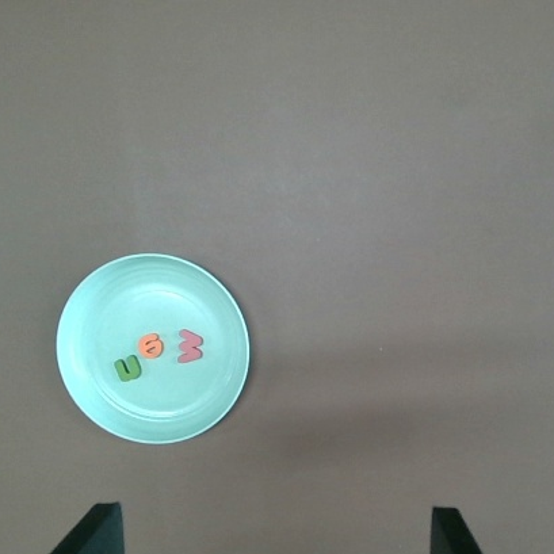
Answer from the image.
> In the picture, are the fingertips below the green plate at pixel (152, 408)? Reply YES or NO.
YES
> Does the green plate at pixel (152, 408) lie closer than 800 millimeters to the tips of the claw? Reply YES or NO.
YES
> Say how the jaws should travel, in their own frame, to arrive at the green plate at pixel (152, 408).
left: 162 millimeters, down: 74 millimeters, forward: 396 millimeters
